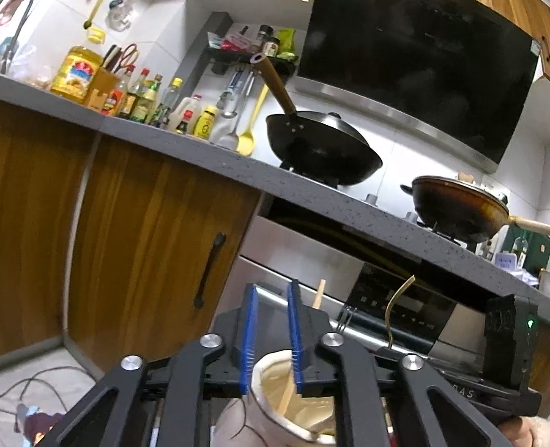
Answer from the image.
Prompt: Tell me how far into the scene the point at (x=361, y=216) sits, measured from the camera.
A: 3.778 metres B: 0.801 metres C: 0.369 metres D: 1.739 metres
Response: C: 0.369 metres

Prompt: depth check: the point at (x=287, y=106) beyond the point at (x=130, y=58)?
A: No B: Yes
Response: A: No

Prompt: distance from camera to the point at (x=397, y=163)?
A: 0.895 metres B: 1.929 metres C: 0.415 metres D: 4.158 metres
Response: A: 0.895 metres

Prompt: quick check: the point at (x=223, y=61) or the point at (x=143, y=87) closer to cam?
A: the point at (x=223, y=61) B: the point at (x=143, y=87)
Response: B: the point at (x=143, y=87)

